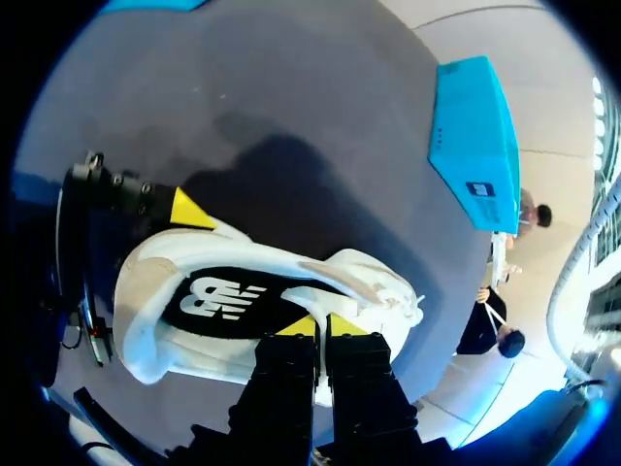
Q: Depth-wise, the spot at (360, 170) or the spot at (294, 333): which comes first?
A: The spot at (294, 333).
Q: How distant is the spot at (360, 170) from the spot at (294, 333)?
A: 7.4 inches.
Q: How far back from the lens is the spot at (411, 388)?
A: 18.2 inches.
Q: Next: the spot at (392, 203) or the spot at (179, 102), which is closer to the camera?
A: The spot at (179, 102).
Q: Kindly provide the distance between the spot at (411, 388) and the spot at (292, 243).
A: 24.0 inches.
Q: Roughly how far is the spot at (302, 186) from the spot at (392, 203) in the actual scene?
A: 5.2 inches.
